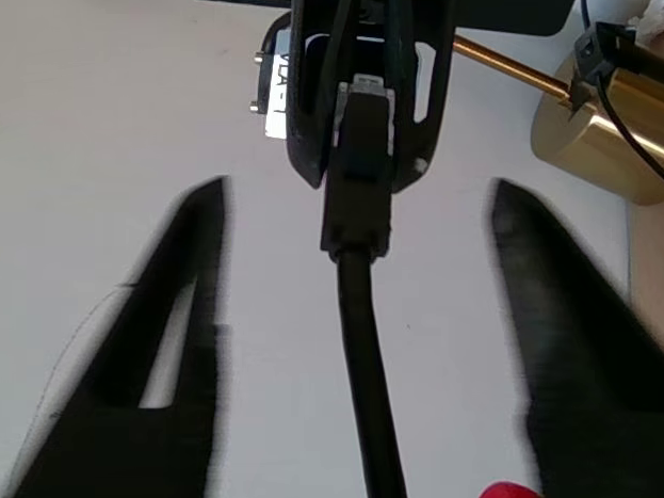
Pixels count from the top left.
Distance of point (98, 259) from the lens?

44.0 centimeters

Distance of point (276, 366) from the lens?

44.6 centimeters

Distance of point (22, 70) from the lens?

49.1 centimeters

